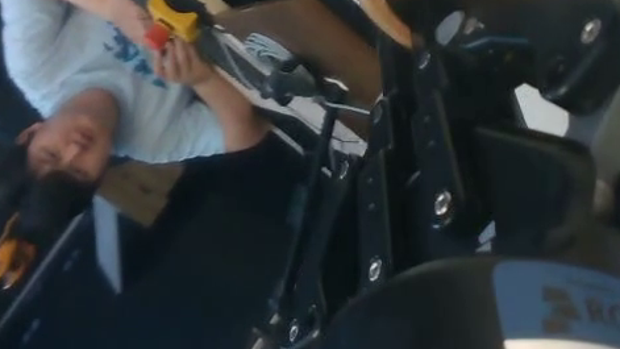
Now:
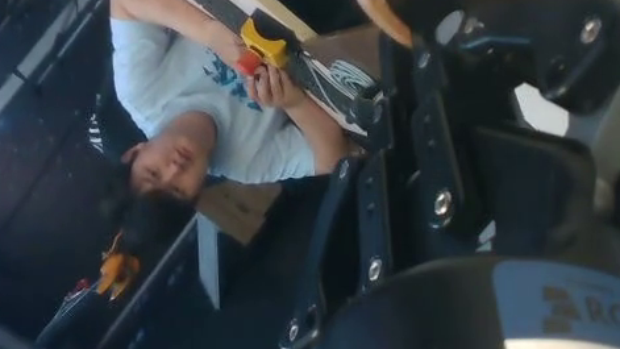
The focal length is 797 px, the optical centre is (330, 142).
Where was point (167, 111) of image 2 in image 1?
[65, 89]
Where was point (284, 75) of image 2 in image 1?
[193, 50]
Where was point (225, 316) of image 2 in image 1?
[128, 302]
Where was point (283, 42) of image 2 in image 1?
[195, 15]
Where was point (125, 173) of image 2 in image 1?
[20, 155]
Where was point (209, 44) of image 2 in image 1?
[111, 17]
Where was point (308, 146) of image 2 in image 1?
[217, 124]
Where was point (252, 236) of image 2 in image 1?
[154, 217]
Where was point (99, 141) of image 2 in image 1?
out of view
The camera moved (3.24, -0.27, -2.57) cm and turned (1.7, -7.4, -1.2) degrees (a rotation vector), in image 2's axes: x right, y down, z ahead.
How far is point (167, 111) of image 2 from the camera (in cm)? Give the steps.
In image 1: (65, 89)
Lens distortion: small
Corrected for the turn = (65, 89) rotated by (-1.7, 7.4, 1.2) degrees = (176, 110)
Disparity in x = 176 - 167 = 9 px, too small to triangulate
Depth by eye: about 188.6 cm
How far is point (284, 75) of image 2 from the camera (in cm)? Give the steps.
In image 1: (193, 50)
Lens distortion: small
Corrected for the turn = (193, 50) rotated by (-1.7, 7.4, 1.2) degrees = (299, 73)
Disparity in x = 299 - 284 = 15 px
Pixels from centre = 299 - 330 = -31 px
Depth = (focal length * move right - pixels from centre * move ahead) / disparity = (797 * 3.24 - (-31) * (-2.57)) / 15 = (2582.28 - 79.67) / 15 = 2502.61 / 15 = 166.8 cm
